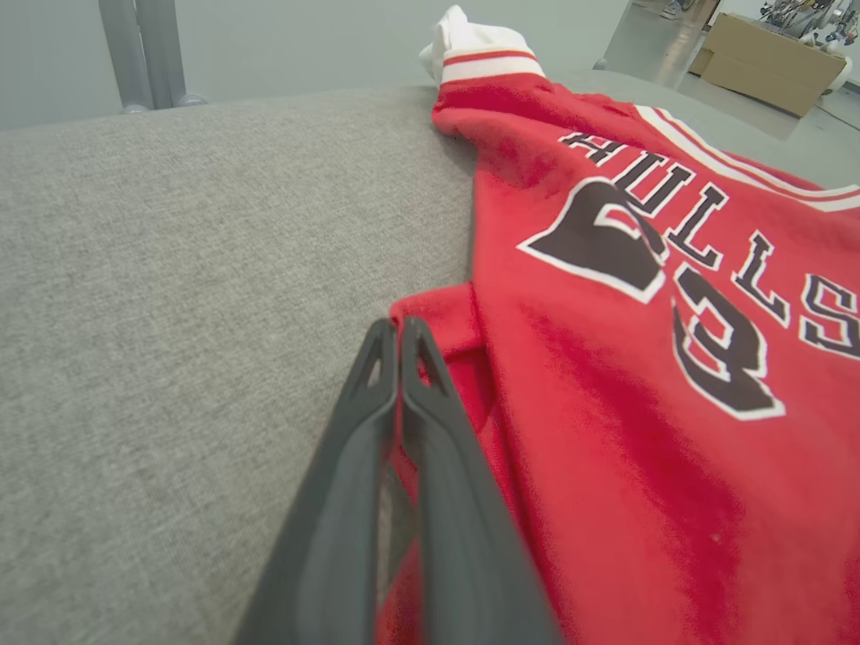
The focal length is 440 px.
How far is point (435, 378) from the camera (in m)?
0.086
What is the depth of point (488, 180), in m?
0.191
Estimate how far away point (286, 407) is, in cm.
10.5
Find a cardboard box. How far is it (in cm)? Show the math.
Location: (767, 58)
Endpoints: (705, 41), (827, 91)
Size in pixels = √((827 - 705)² + (91 - 41)²) = 132 px
Physical size ≈ 62.8 cm
Depth = focal length · physical size / size in pixels = 440 · 62.8 / 132 = 209.3 cm
